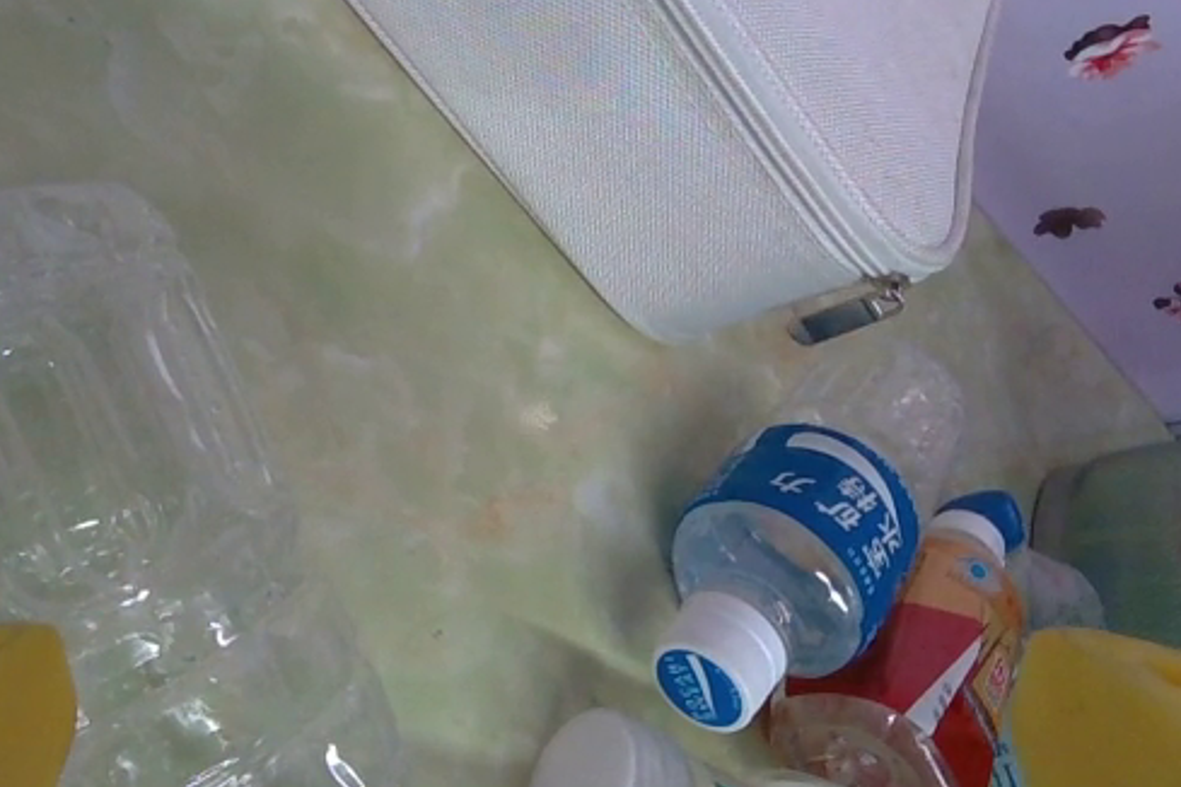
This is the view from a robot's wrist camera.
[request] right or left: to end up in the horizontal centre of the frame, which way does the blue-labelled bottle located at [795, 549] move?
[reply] Left.
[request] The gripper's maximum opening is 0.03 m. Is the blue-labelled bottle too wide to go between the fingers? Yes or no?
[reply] Yes.
